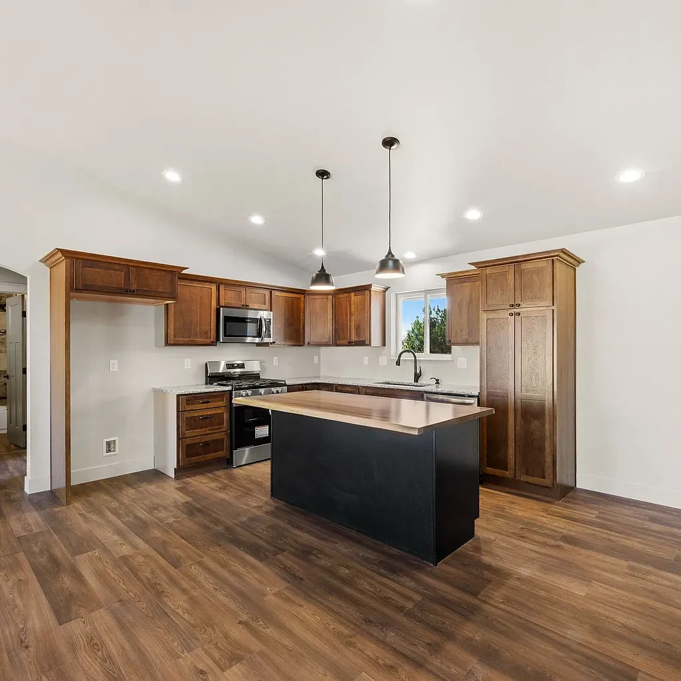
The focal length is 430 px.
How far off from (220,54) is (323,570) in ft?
10.2

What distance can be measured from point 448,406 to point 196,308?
10.3 feet

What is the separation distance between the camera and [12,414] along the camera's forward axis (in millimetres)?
6160

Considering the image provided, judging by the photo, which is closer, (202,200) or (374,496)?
(374,496)

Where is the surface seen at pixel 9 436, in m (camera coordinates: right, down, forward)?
(-4.76, 1.38, 6.21)

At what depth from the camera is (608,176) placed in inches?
123

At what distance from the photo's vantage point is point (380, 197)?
3953 millimetres

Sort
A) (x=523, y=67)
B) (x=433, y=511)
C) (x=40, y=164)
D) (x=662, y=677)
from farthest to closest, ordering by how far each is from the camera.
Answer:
(x=40, y=164), (x=433, y=511), (x=523, y=67), (x=662, y=677)

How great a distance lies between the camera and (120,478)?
454cm

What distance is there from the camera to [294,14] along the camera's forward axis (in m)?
2.13

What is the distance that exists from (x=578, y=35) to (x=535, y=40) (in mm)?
184

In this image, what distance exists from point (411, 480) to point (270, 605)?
108cm

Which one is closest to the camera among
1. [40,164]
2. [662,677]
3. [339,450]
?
[662,677]

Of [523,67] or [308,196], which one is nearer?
[523,67]

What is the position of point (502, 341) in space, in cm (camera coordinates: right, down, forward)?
(153, 1, 408)

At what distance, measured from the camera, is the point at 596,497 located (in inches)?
151

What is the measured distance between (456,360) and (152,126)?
376 cm

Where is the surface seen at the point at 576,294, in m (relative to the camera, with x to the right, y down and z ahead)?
(2.25, -0.44, 4.11)

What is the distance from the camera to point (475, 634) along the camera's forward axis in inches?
80.4

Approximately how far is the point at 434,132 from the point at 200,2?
1.57 meters

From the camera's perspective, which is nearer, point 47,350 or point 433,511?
point 433,511

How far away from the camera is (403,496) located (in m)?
2.80

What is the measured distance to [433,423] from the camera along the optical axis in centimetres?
244
